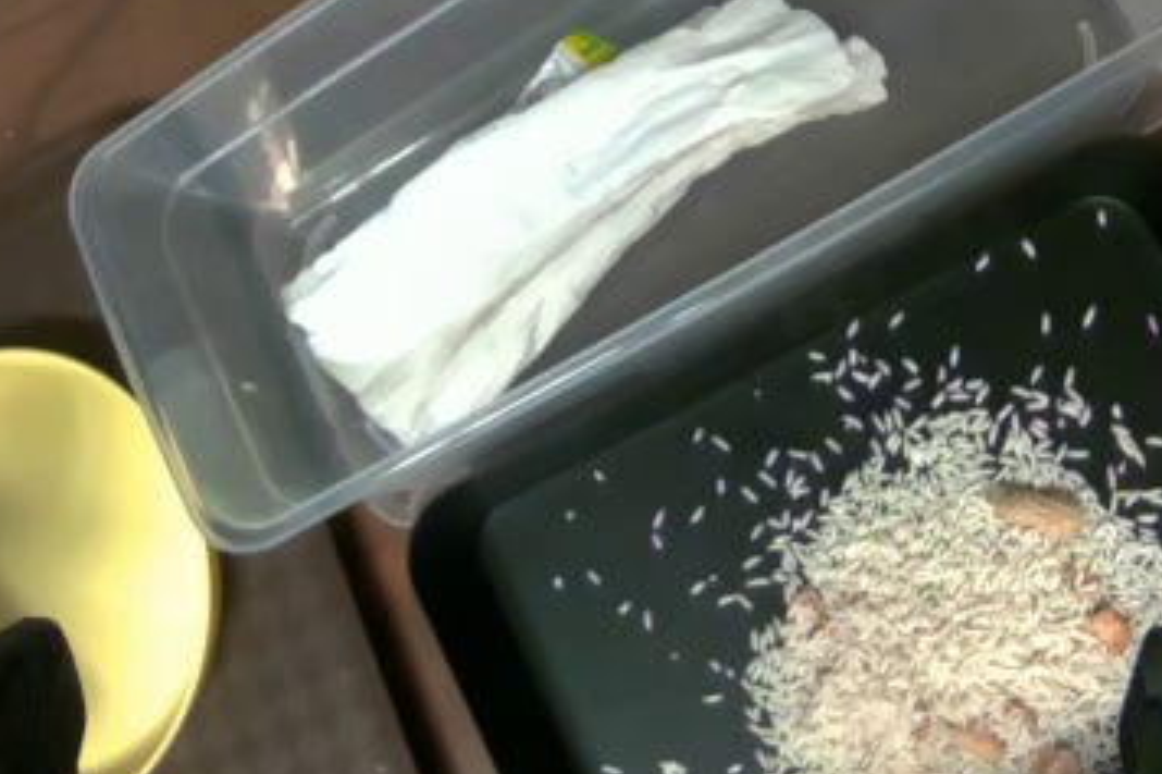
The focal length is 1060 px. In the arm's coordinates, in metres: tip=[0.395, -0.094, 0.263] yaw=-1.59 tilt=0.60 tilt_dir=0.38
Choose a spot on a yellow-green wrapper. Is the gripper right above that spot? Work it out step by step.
Yellow-green wrapper: at (582, 57)
Where the gripper would land: (798, 534)
Gap right in the image ~ -0.063 m
Gap up in the image ~ 0.154 m
Image right, in the arm's axes = (cos(yaw), sin(yaw)) = (cos(-1.59), sin(-1.59)) = (-0.019, -1.000)
Image up, in the arm's axes = (-sin(yaw), cos(yaw)) = (1.000, -0.019)
Move = gap right * image right + gap up * image up = -0.063 * (-0.019, -1.000) + 0.154 * (1.000, -0.019) = (0.155, 0.060) m
Target = tip + move = (0.395, -0.094) + (0.155, 0.060) = (0.550, -0.034) m
Distance to move = sqrt(0.155**2 + 0.060**2) = 0.166 m
Lined up (within 0.02 m)? 0.166 >= 0.02, so no
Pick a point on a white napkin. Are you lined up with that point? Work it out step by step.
White napkin: at (598, 174)
Where the gripper would land: (798, 534)
Gap right in the image ~ -0.057 m
Gap up in the image ~ 0.114 m
Image right, in the arm's axes = (cos(yaw), sin(yaw)) = (cos(-1.59), sin(-1.59)) = (-0.019, -1.000)
Image up, in the arm's axes = (-sin(yaw), cos(yaw)) = (1.000, -0.019)
Move = gap right * image right + gap up * image up = -0.057 * (-0.019, -1.000) + 0.114 * (1.000, -0.019) = (0.115, 0.055) m
Target = tip + move = (0.395, -0.094) + (0.115, 0.055) = (0.510, -0.039) m
Distance to move = sqrt(0.115**2 + 0.055**2) = 0.127 m
Lined up (within 0.02 m)? 0.127 >= 0.02, so no
